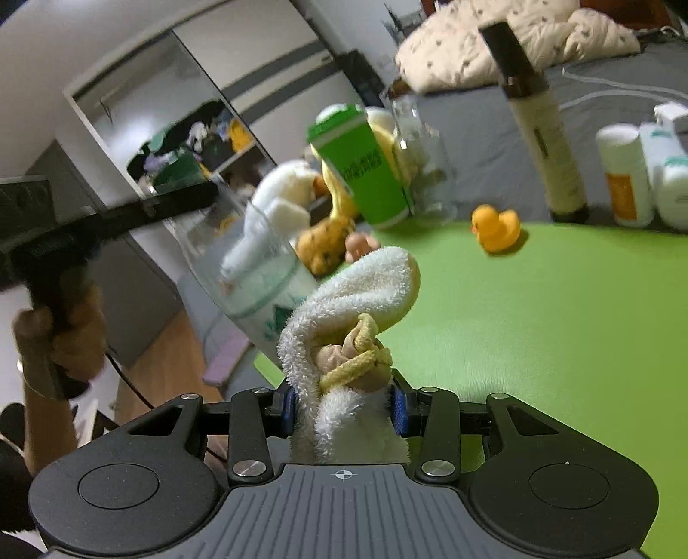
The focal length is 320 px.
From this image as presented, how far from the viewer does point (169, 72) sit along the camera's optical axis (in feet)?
6.188

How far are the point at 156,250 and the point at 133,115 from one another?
1.204 meters

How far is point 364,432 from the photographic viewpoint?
10.3 centimetres

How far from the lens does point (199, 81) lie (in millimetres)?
2005

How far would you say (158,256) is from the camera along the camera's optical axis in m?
2.414

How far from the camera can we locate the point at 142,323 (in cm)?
249.0

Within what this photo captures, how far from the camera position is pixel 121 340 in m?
2.425

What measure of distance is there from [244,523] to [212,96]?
2.839m

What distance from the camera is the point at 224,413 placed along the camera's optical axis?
0.291 feet

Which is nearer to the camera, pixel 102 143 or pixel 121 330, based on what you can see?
pixel 102 143

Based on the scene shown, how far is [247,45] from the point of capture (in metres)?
1.997

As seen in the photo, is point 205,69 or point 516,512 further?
point 205,69

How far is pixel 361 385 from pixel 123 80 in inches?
120.71

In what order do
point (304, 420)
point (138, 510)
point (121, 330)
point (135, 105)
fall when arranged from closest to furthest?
1. point (138, 510)
2. point (304, 420)
3. point (135, 105)
4. point (121, 330)

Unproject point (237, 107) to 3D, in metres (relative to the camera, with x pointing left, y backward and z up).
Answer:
(0.860, -2.190, 1.545)

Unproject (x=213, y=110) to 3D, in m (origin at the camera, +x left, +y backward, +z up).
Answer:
(1.028, -2.088, 1.479)

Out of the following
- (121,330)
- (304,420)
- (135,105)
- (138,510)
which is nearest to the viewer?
(138,510)

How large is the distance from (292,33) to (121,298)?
278.6 cm

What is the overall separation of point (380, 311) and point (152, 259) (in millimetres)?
2859

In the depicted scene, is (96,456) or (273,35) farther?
(273,35)

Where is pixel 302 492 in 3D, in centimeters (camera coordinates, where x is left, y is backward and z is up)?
(0.7, -5.0, -3.5)

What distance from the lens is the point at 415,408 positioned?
3.70 inches

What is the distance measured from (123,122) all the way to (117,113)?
4.46 inches
